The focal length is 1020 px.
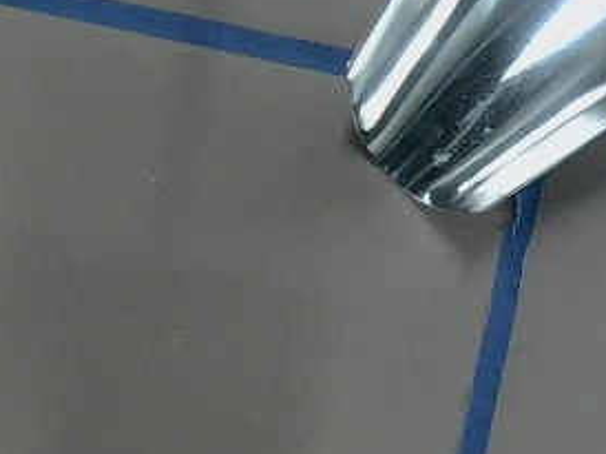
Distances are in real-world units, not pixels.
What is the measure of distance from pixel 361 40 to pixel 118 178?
10.1cm

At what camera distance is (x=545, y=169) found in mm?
340

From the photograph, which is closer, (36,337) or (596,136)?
(596,136)

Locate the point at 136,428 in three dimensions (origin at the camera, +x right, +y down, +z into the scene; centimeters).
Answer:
(-6.0, 7.3, 37.6)

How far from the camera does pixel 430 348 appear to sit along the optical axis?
0.366 metres

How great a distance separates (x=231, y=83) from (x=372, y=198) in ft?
0.217

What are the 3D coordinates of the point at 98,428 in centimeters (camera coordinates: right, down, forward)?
(-7.4, 7.3, 37.7)

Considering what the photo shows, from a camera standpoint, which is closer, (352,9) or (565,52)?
(565,52)

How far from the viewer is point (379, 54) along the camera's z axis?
35.8 centimetres

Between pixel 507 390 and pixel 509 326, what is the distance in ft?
0.076

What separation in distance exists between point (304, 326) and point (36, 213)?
0.345 ft

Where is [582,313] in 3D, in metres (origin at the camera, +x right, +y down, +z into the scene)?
(0.101, 0.031, 0.360)

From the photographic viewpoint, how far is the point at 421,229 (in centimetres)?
37.0

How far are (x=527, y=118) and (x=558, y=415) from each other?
0.106 meters

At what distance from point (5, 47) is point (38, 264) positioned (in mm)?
80

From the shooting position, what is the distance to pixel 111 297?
38.1 cm

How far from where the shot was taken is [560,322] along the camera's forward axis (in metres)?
0.361

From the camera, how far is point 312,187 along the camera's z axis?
1.234ft

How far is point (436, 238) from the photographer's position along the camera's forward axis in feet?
1.211

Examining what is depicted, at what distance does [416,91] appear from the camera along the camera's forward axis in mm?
359

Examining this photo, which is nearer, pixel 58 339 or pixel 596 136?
pixel 596 136
